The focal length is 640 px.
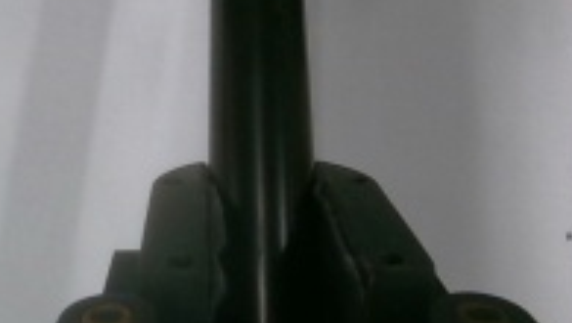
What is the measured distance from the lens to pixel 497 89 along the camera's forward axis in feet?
0.671

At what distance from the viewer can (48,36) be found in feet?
0.588

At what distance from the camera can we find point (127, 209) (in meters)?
0.170

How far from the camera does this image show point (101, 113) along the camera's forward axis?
0.577ft

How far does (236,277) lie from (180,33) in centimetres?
11.0

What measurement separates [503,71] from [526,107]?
0.013m

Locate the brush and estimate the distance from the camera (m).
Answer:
(259, 118), 0.112 m

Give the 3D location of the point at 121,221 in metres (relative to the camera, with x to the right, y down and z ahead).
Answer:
(-0.045, 0.016, 0.168)

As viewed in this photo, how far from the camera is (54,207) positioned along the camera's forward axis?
6.51 inches

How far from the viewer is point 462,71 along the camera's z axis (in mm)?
204

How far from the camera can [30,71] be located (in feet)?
0.574

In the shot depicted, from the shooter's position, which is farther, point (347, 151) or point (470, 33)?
point (470, 33)

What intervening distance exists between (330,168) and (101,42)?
96mm

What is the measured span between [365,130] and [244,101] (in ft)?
0.272

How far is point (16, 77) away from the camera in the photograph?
174mm

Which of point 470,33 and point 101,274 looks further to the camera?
point 470,33

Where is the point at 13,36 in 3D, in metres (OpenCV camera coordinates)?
(-0.079, -0.036, 0.177)

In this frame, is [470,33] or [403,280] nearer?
[403,280]
